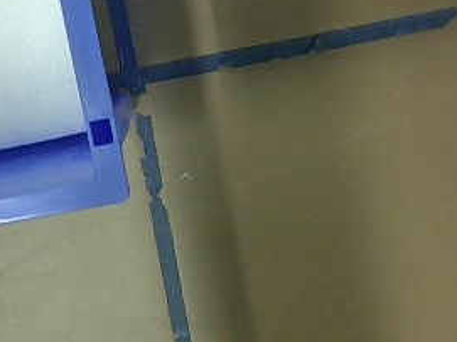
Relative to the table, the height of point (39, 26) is 3 cm.
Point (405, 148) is 0 cm above the table.
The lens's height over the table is 45 cm.
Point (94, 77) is 14 cm above the table.
